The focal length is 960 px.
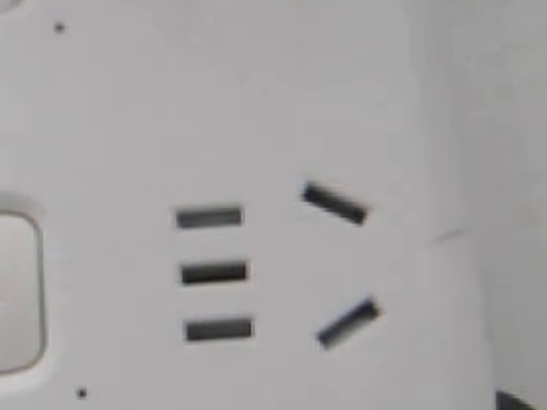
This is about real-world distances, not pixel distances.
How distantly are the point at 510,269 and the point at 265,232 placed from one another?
5.7 cm

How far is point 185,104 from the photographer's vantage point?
0.343 feet

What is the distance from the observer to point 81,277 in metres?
0.10

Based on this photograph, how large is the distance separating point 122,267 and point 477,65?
77 mm

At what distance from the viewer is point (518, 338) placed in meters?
0.14

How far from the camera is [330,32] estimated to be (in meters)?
0.11

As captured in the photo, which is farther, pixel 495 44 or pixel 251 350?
pixel 495 44

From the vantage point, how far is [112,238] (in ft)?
0.33

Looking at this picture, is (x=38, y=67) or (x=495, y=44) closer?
(x=38, y=67)

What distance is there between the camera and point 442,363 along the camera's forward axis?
0.334ft

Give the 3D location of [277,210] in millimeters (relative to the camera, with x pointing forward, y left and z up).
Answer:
(103, 0, -1)

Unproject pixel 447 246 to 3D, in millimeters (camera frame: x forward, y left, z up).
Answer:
(105, -18, -4)

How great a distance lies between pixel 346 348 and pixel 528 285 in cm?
5.5

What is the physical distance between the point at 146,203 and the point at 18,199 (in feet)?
0.04

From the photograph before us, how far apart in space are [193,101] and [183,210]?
0.48 inches

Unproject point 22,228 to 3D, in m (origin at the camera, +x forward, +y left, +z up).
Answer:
(0.100, 0.026, -0.002)

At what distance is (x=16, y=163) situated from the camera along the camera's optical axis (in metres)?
0.10

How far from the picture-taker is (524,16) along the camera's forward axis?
15.6 cm

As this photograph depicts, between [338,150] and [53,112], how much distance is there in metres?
0.03

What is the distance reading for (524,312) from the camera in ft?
0.48
